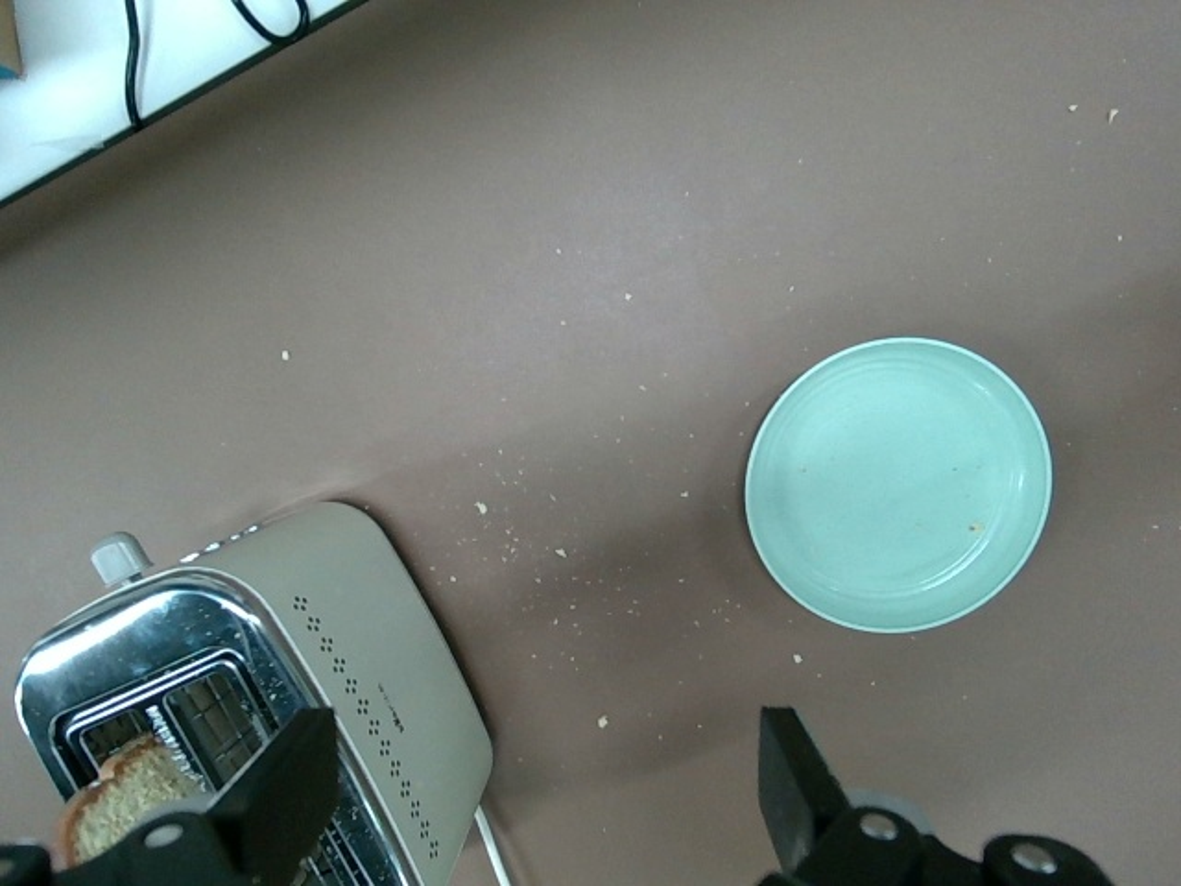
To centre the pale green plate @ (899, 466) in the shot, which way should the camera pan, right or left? Right
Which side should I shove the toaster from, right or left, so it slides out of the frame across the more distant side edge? Left
